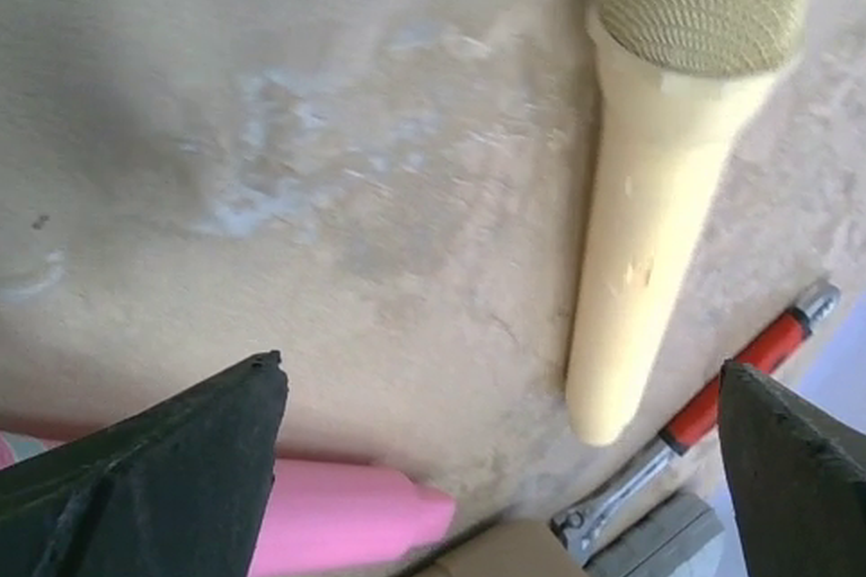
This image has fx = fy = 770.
How much do the fingers need to go left or right to get in line with the cream microphone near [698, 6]? -> Roughly 4.1 centimeters right for the cream microphone.
How far ahead, along the approach direction, is the cream microphone from the gripper fingers? -> Close to 6.9 centimeters.
